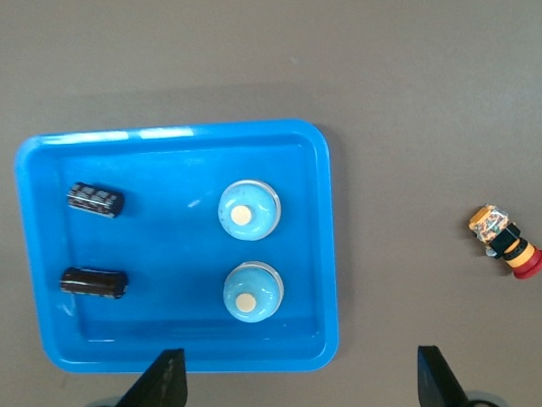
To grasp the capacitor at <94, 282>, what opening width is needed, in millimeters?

approximately 26 mm

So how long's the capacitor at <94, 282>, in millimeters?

approximately 68 mm

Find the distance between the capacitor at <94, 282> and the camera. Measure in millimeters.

approximately 424 mm

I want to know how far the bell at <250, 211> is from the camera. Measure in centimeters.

approximately 38.5 cm

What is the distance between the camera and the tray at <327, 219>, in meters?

approximately 0.394 m

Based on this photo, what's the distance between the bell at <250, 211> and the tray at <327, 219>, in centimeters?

approximately 7.6 cm

